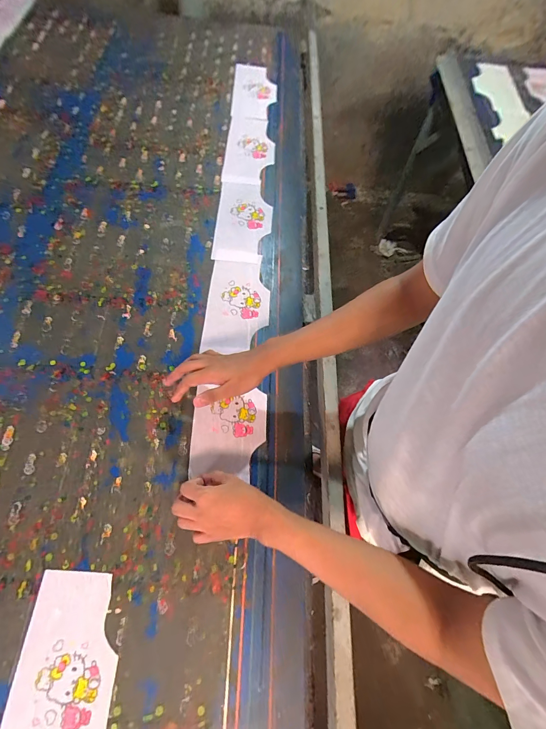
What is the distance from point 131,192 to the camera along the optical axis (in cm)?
81.5

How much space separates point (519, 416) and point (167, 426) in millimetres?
527

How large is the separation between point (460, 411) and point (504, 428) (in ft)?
0.21

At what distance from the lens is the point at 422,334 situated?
0.38 metres

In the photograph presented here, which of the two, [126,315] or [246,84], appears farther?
[246,84]

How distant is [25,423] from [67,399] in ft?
0.26

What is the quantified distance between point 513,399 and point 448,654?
0.27 metres

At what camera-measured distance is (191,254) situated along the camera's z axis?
2.450 ft

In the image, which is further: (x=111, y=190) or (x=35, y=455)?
(x=111, y=190)

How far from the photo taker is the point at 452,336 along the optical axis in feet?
1.01

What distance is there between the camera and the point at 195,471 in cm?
55.6

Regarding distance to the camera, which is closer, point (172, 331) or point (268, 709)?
point (268, 709)

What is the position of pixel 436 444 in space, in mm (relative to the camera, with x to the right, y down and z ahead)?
(170, 83, 330)

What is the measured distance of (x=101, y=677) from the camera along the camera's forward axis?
1.478 ft

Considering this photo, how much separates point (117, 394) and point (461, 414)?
1.858 feet

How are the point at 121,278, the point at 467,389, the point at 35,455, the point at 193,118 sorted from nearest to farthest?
the point at 467,389 < the point at 35,455 < the point at 121,278 < the point at 193,118

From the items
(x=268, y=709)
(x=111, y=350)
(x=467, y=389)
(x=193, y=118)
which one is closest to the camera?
(x=467, y=389)

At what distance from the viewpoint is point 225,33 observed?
1.18 meters

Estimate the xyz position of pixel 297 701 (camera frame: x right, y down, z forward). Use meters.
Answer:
(0.036, 0.486, 0.460)

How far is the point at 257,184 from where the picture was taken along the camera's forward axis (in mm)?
870

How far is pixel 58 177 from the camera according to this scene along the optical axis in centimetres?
84.6

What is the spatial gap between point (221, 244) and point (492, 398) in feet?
2.19

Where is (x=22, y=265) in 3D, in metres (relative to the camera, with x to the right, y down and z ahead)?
(-0.571, -0.227, 0.724)
